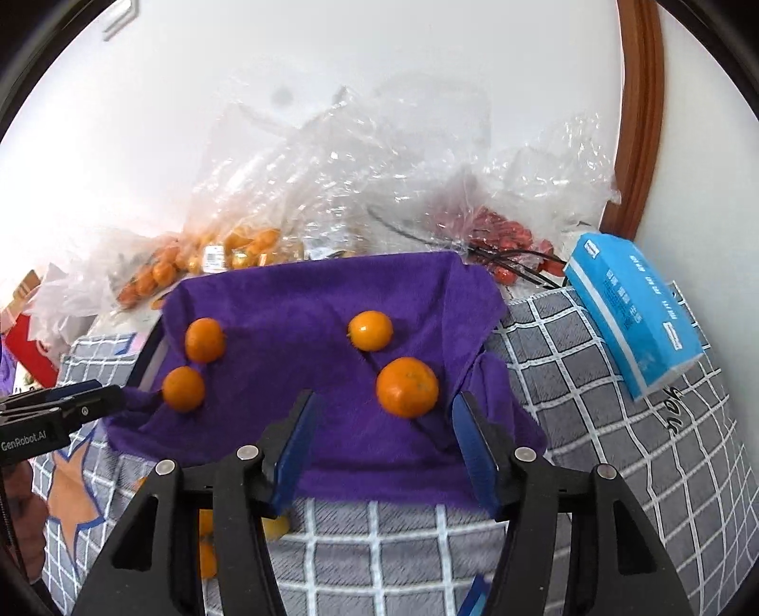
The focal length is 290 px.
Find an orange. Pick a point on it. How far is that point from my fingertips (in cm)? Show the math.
Where the fingertips would meet: pixel (387, 403), depth: about 12.9 cm
Orange: pixel (407, 386), depth: about 18.5 cm
Ahead = object depth - fingertip depth = 18.5 - 12.9 = 5.6 cm
Right of the fingertips: about 1.3 cm
Down from the fingertips: about 0.4 cm
Distance = sqrt(ahead^2 + right^2 + down^2) = sqrt(5.6^2 + 1.3^2 + 0.4^2) = 5.8 cm
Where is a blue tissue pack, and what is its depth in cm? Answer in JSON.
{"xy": [631, 303], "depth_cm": 17.5}
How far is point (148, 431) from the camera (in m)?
0.19
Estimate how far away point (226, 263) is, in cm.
32.6
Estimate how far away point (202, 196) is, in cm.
30.3
